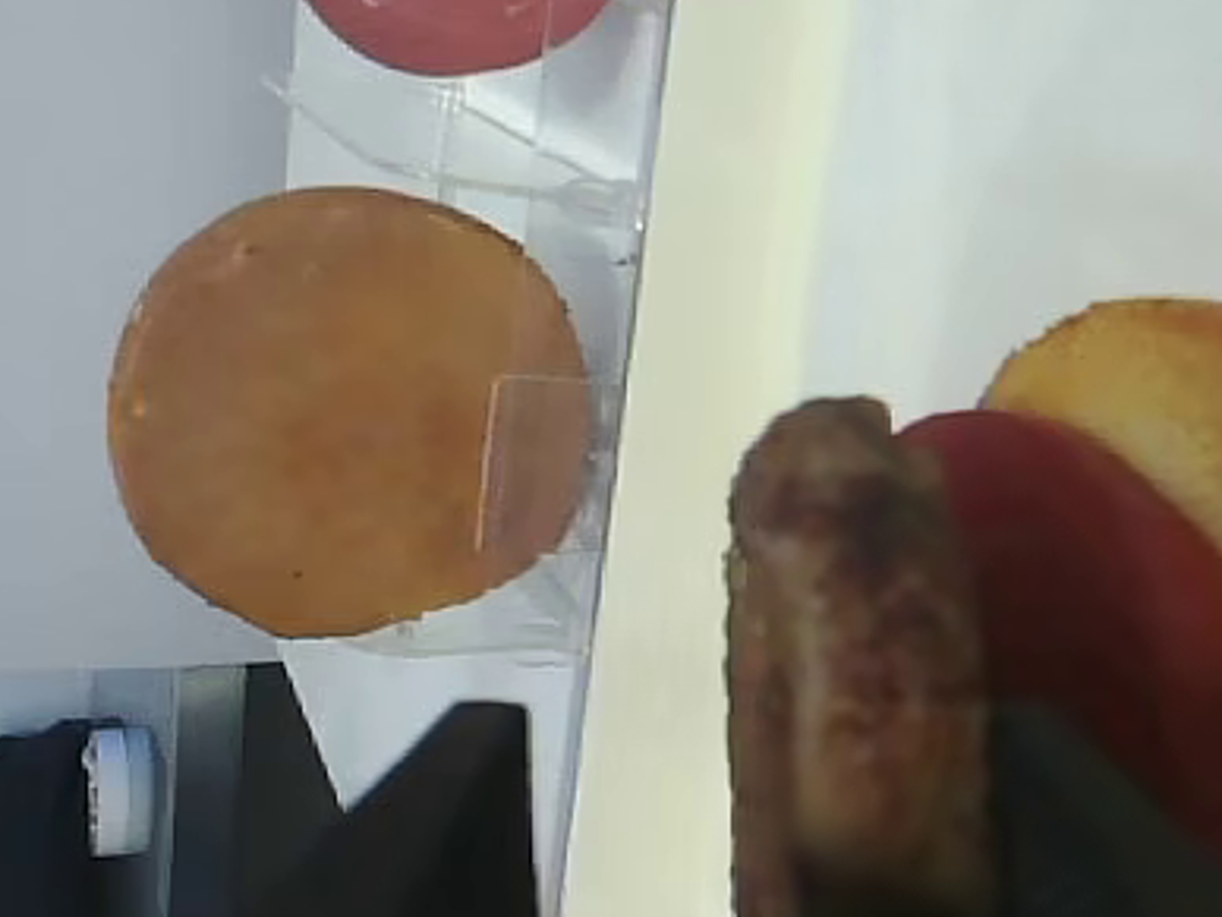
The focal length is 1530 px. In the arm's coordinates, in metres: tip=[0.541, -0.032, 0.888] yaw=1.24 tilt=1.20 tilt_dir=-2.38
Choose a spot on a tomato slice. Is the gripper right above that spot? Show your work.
Tomato slice: pixel (1100, 634)
Spot straight below the gripper: (1138, 757)
Error right in the image ~ -0.004 m
Error up in the image ~ 0.011 m
Image right, in the arm's axes = (cos(yaw), sin(yaw)) = (cos(1.24), sin(1.24)) = (0.325, 0.946)
Image up, in the arm's axes = (-sin(yaw), cos(yaw)) = (-0.946, 0.325)
Move = error right * image right + error up * image up = -0.004 * (0.325, 0.946) + 0.011 * (-0.946, 0.325) = (-0.012, 0.000) m
Goal = tip + move = (0.541, -0.032) + (-0.012, 0.000) = (0.529, -0.032) m
Length of the move = sqrt((-0.012)**2 + 0.000**2) = 0.012 m
Lined up (within 0.02 m)? 0.012 < 0.02, so yes
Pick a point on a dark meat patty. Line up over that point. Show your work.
Dark meat patty: pixel (848, 798)
Spot straight below the gripper: (1138, 757)
Error right in the image ~ 0.015 m (as if seen from straight overhead; perspective puts the point's pixel left of the landing spot)
Error up in the image ~ 0.001 m
Image right, in the arm's axes = (cos(yaw), sin(yaw)) = (cos(1.24), sin(1.24)) = (0.325, 0.946)
Image up, in the arm's axes = (-sin(yaw), cos(yaw)) = (-0.946, 0.325)
Move = error right * image right + error up * image up = 0.015 * (0.325, 0.946) + 0.001 * (-0.946, 0.325) = (0.004, 0.015) m
Goal = tip + move = (0.541, -0.032) + (0.004, 0.015) = (0.545, -0.017) m
Length of the move = sqrt(0.004**2 + 0.015**2) = 0.016 m
Lined up already (within 0.02 m)? 0.016 < 0.02, so yes
